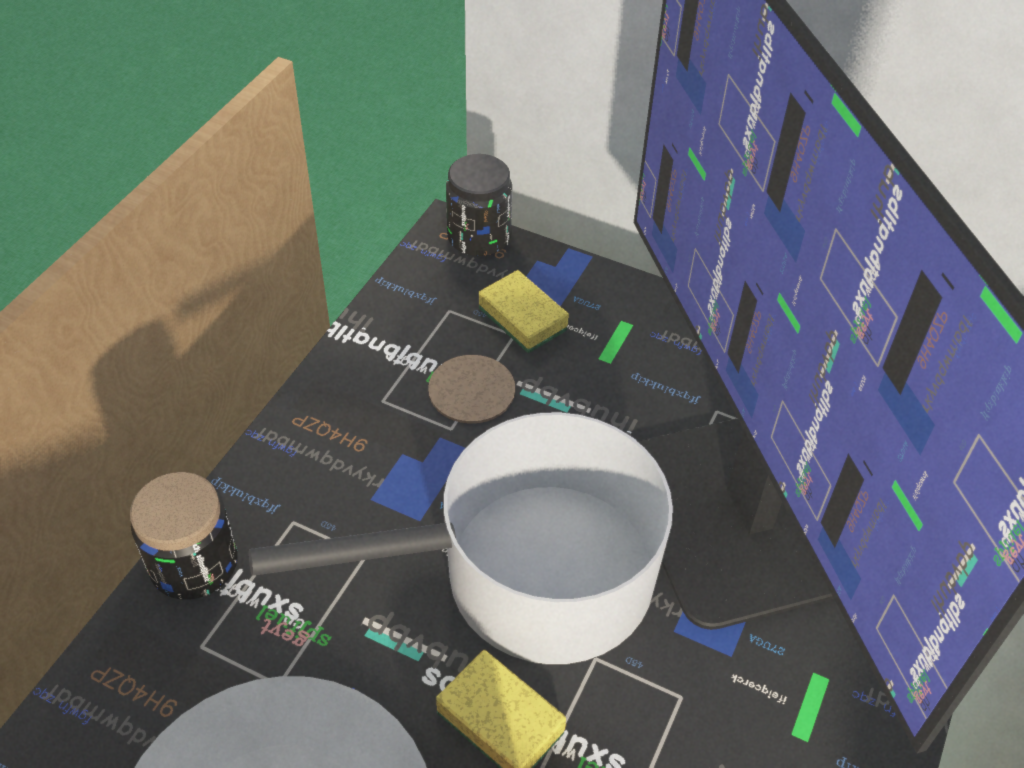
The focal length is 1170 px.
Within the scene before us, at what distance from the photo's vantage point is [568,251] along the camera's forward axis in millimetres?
1393

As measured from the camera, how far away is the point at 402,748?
97.3cm

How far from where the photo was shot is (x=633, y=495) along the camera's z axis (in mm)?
1111

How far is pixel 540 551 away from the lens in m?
1.117

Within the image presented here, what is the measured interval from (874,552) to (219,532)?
556mm

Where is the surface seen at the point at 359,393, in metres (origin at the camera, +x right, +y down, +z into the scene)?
(-0.163, 0.010, 1.244)

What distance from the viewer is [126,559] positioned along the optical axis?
1474mm

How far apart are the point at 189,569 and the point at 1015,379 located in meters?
0.705

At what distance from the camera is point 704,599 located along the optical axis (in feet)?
3.542

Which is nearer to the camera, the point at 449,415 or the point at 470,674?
the point at 470,674

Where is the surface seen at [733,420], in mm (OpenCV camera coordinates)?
(231, 38, 1218)

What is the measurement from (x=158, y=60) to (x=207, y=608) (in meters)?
2.395

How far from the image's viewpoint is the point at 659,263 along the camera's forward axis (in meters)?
1.187

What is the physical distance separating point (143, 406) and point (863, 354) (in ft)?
2.918

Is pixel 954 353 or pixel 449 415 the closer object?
pixel 954 353

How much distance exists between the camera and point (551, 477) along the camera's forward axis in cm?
115.4

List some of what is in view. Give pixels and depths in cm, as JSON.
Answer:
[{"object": "coaster", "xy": [471, 389], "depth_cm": 124.6}]

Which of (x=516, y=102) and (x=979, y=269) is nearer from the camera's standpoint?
(x=979, y=269)
